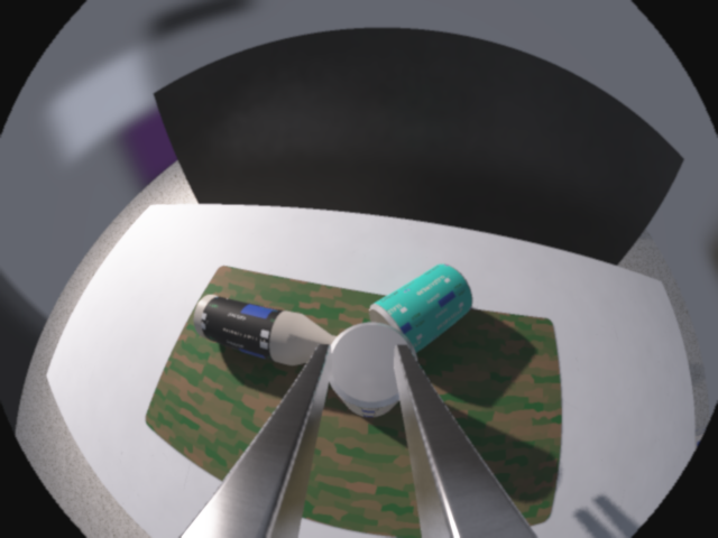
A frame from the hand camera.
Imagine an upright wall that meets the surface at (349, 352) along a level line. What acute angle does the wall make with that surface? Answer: 90 degrees
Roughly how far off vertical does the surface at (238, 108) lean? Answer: 0 degrees
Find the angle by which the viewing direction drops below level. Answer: 51 degrees
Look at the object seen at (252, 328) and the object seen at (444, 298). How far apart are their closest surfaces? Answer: 3 centimetres
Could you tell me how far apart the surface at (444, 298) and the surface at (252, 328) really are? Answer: 21 centimetres
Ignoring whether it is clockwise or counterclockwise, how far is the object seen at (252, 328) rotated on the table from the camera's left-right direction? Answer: 10 degrees
